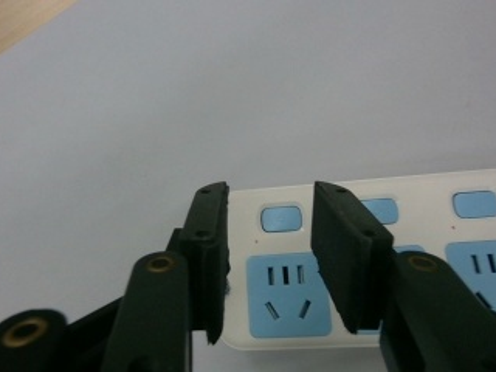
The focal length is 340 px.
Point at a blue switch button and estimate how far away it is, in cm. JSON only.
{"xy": [382, 206], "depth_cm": 15.0}
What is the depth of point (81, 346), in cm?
6.4
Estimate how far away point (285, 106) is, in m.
0.20
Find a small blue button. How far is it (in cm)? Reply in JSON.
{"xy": [475, 203], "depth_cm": 14.6}
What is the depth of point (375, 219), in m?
0.08
